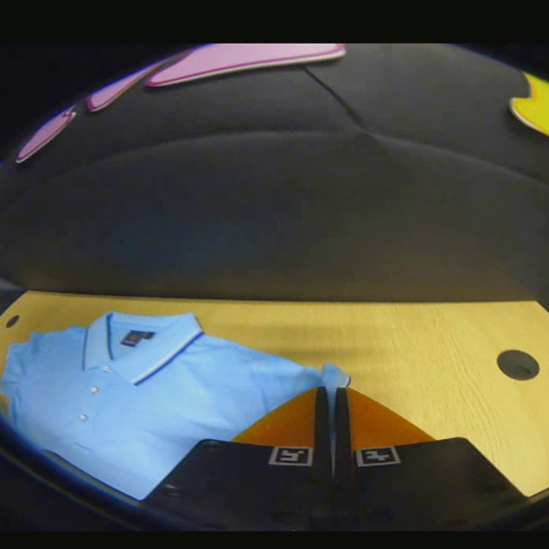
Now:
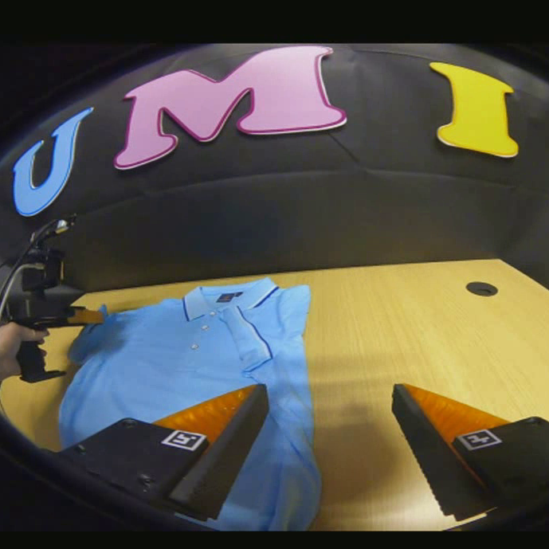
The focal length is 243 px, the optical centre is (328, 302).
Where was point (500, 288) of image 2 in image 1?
[542, 365]
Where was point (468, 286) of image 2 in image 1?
[501, 358]
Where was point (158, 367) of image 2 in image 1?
out of view
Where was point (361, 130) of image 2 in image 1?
[370, 70]
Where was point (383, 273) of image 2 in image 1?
[375, 323]
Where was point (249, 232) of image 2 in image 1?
[166, 238]
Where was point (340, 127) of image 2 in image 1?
[332, 61]
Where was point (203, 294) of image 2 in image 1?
[109, 327]
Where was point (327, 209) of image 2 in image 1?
[286, 203]
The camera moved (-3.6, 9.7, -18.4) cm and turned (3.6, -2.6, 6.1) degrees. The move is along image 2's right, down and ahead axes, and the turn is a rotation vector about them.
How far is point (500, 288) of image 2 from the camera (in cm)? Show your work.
Match in image 1: (542, 365)
Lens distortion: too large to triangulate
Depth by eye ≈ 34.9 cm
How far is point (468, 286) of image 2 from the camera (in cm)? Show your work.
Match in image 1: (501, 358)
Lens distortion: too large to triangulate
Depth by eye ≈ 36.6 cm
